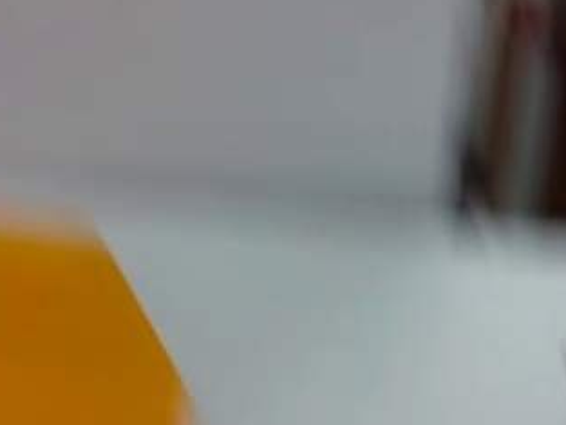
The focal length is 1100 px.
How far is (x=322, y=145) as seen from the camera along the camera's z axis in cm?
73.1

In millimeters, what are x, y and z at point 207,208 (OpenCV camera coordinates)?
(-46, -2, 664)

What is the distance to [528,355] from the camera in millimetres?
553

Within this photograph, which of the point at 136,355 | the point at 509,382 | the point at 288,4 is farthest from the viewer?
the point at 288,4

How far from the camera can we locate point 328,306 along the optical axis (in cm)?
57.7

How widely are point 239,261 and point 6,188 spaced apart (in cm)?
18.9

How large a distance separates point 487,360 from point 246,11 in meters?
0.27

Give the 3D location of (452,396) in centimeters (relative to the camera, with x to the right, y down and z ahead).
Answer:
(7.9, 8.6, 51.8)

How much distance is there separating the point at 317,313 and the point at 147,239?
0.12 metres

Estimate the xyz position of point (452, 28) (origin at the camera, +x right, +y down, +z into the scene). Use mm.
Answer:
(103, -113, 699)

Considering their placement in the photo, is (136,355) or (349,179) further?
(349,179)

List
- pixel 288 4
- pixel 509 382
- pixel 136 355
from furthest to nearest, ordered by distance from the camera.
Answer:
pixel 288 4 > pixel 509 382 > pixel 136 355

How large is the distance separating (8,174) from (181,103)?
124mm

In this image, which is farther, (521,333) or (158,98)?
(158,98)

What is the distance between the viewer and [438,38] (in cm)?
70.1

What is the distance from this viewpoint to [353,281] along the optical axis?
600 millimetres

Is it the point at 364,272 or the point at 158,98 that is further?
the point at 158,98

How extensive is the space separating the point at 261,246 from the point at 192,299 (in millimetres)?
68

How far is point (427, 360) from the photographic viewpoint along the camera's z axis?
21.30 inches

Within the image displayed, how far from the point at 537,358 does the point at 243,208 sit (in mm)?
203

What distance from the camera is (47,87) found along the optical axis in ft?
2.35

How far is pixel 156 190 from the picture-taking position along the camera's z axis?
688 mm

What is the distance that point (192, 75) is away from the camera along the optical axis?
27.98 inches
